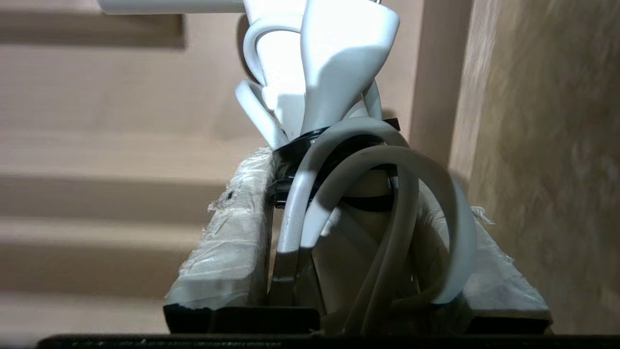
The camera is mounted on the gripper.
How far away from the viewer does the surface at (x=126, y=182) sit?
(A) 73.0 centimeters
(B) 34.6 centimeters

B

Depth reading at the surface at (x=65, y=106)?
(A) 23.4 centimeters
(B) 32.9 centimeters

B

Is the surface at (x=196, y=159) more than 25 centimeters from where the picture was taken?
(A) Yes
(B) No

A

Is the separation between the surface at (x=248, y=140) and the camera under 10 centimeters?
(A) No
(B) Yes

A

At what distance from the camera does the surface at (x=140, y=198) appear?
(A) 61.6 centimeters
(B) 34.7 centimeters
(C) 109.1 centimeters

B

Please report the distance between the lens and the surface at (x=220, y=20).
(A) 45.1 centimeters
(B) 66.9 centimeters
(C) 30.4 centimeters

C

